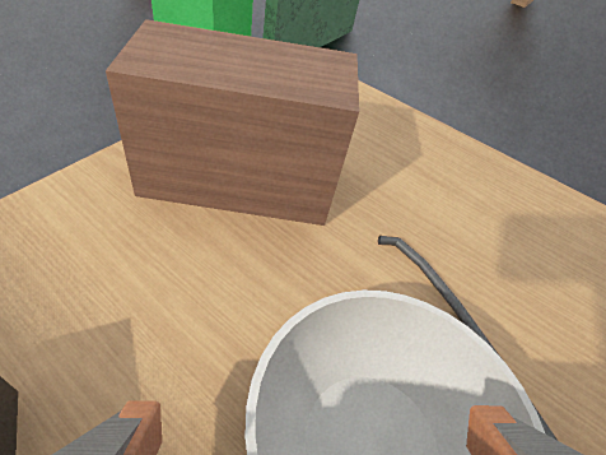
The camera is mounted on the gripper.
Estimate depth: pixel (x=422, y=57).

175.3 cm.

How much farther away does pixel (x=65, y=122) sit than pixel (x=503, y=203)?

88.2 cm.

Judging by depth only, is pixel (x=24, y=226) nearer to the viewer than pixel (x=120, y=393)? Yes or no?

No.

